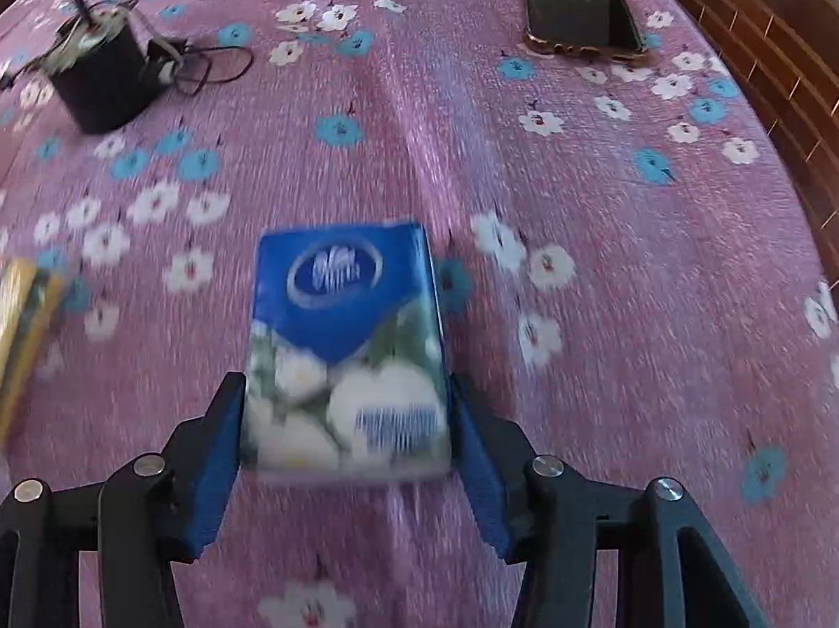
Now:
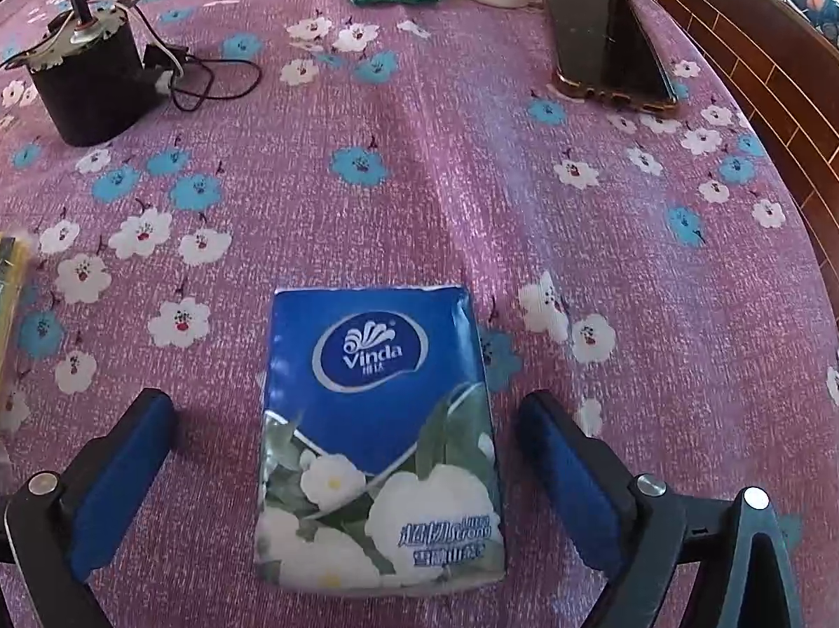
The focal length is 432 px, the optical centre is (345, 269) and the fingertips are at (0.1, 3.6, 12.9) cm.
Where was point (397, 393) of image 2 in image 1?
[355, 302]
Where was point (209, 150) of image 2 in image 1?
[209, 127]
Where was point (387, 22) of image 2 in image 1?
[365, 0]
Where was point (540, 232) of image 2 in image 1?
[496, 174]
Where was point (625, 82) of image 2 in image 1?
[596, 36]
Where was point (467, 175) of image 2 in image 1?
[428, 130]
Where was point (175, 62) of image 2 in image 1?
[175, 54]
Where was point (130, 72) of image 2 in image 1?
[135, 66]
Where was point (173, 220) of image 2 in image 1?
[180, 189]
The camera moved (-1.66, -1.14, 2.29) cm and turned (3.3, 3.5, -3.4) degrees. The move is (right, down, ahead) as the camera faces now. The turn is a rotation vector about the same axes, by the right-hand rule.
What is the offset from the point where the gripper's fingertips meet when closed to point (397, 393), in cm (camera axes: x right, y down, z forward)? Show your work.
Same point in image 1: (355, 302)
Lens distortion: small
Corrected for the turn = (355, 302) rotated by (-3.3, -3.5, 3.4) degrees = (326, 327)
Shift in x = 326 - 397 = -71 px
Pixels from centre = 326 - 345 = -19 px
Depth = (focal length × move right - pixels from centre × move ahead) / shift = (432 × (-1.66) - (-19) × 2.29) / (-71) = (-717.12 - (-43.51)) / (-71) = -673.61 / (-71) = 9.5 cm
Right of the camera = (x - centre x) × depth / focal length = (397 - 345) × 9.5 / 432 = 1.1 cm
Down from the camera = (y - centre y) × depth / focal length = (393 - 269) × 9.5 / 432 = 2.7 cm
Offset = (right, down, depth) - fingertips = (1.1, 2.7, 9.5) - (0.1, 3.6, 12.9) = (1.0, -0.9, -3.4) cm
Between the fingers? maybe
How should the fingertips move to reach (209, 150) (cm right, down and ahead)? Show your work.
Same point in image 1: (209, 127)
Lens distortion: too large to triangulate
Estimated depth ≈ 17.6 cm
Right of the camera ≈ -5.9 cm
Down from the camera ≈ -5.2 cm
Offset = (right, down, depth) - fingertips = (-5.9, -5.2, 17.6) - (0.1, 3.6, 12.9) = (-6.0, -8.8, 4.7) cm
Between the fingers? no
